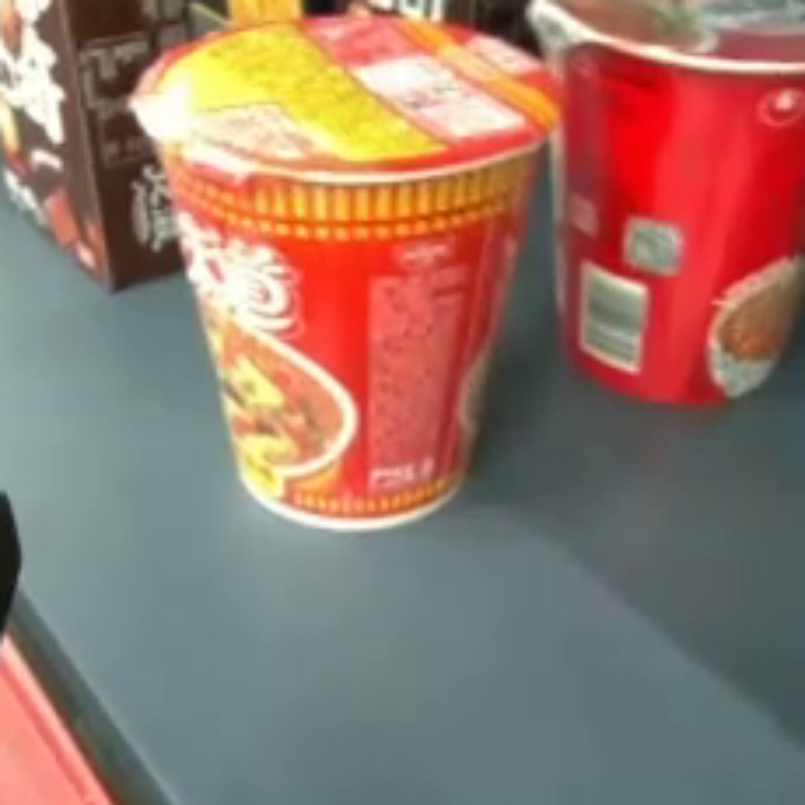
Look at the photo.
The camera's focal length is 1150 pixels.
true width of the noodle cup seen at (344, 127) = 82 millimetres.
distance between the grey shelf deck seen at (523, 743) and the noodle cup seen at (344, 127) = 144 millimetres.
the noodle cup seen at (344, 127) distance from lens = 254 millimetres.
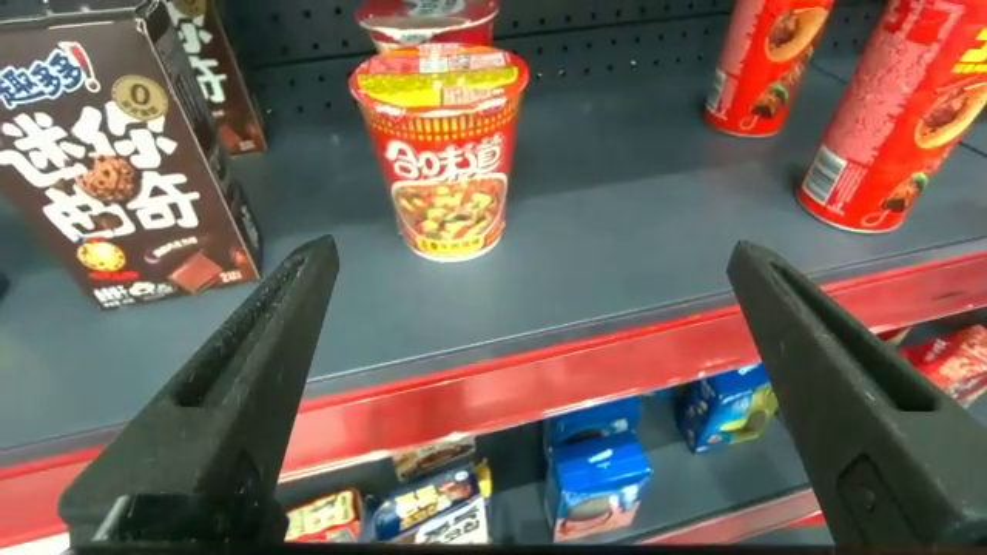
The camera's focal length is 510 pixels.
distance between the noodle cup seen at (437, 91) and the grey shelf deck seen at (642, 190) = 188 millimetres.
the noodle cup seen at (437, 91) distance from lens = 251 millimetres.
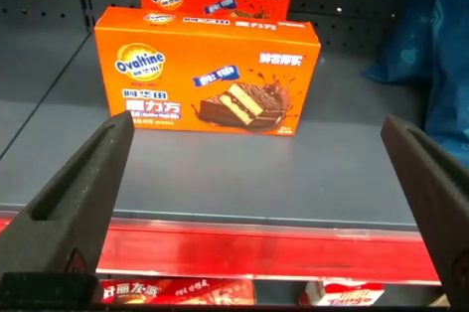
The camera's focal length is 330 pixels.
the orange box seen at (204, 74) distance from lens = 269 millimetres.
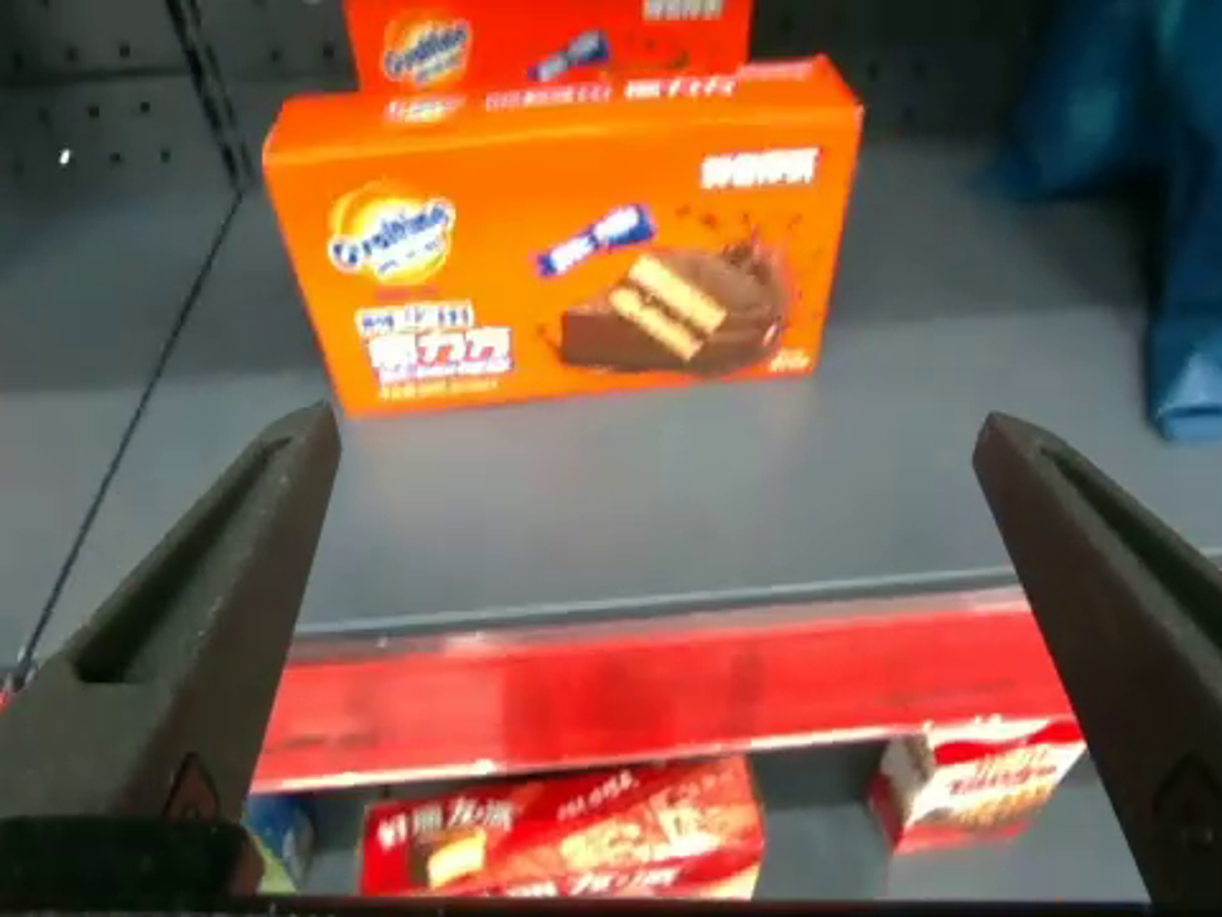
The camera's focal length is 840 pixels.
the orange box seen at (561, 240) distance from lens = 261 millimetres.
